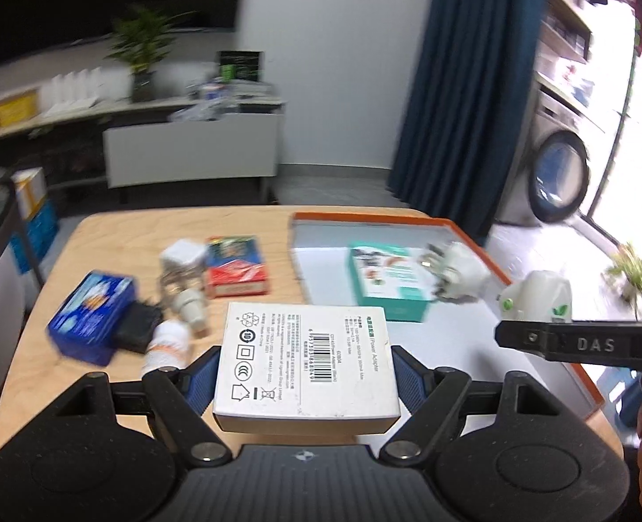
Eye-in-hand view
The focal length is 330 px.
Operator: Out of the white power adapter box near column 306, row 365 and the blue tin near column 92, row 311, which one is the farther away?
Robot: blue tin
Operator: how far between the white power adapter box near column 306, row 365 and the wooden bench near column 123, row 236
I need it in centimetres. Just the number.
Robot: 36.6
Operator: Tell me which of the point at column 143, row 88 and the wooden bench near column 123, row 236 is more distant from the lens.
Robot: point at column 143, row 88
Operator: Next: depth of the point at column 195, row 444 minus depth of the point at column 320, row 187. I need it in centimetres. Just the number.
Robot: -156.6
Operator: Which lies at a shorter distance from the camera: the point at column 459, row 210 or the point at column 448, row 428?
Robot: point at column 448, row 428
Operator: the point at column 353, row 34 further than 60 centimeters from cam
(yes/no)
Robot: Yes.
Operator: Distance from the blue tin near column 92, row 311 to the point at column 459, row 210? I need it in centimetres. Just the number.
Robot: 136.3
